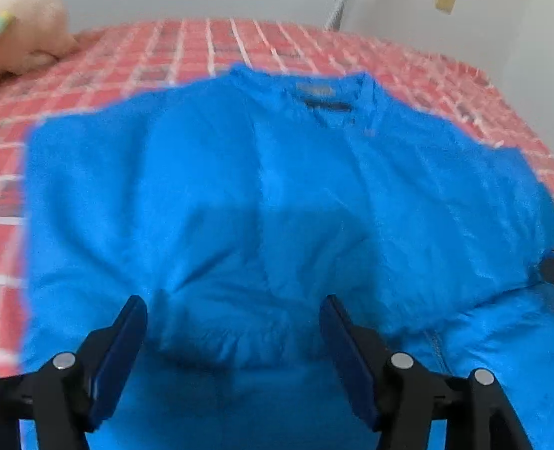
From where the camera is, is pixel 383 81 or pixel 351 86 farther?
pixel 383 81

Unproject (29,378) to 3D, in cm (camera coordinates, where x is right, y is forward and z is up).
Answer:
(-6.9, 5.8, -4.5)

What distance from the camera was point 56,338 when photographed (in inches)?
4.43

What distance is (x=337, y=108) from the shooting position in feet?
1.07

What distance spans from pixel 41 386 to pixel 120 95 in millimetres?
358

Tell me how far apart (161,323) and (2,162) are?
0.27 m

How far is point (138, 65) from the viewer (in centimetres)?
37.5

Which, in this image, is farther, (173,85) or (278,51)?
(278,51)

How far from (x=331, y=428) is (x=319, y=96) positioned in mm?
325

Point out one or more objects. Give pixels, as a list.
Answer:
- bright blue jacket [282, 207]

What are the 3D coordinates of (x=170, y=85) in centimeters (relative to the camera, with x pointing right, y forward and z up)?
(-13.1, 34.5, 18.0)

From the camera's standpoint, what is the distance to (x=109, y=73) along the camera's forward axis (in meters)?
0.35

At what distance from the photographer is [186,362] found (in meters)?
0.12

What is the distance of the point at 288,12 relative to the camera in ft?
2.63

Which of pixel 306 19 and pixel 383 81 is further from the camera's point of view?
pixel 306 19

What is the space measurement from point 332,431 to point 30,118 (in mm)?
424

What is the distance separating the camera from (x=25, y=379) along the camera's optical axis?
5.7cm

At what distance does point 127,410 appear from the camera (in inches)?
4.08
